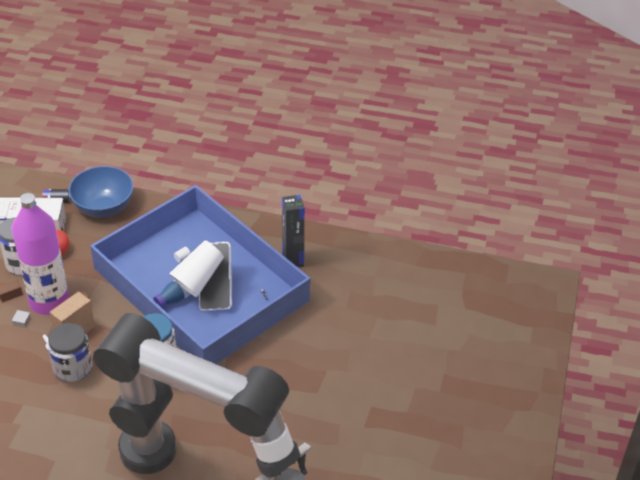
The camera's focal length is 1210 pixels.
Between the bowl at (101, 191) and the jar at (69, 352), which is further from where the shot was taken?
the bowl

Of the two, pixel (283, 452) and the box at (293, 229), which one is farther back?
the box at (293, 229)

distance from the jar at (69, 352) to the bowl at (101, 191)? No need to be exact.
about 0.6m

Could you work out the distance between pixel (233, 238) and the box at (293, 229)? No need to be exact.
about 0.2m

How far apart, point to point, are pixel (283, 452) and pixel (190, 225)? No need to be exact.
about 0.8m

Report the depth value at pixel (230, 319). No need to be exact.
about 2.6m

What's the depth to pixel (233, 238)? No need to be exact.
about 2.8m

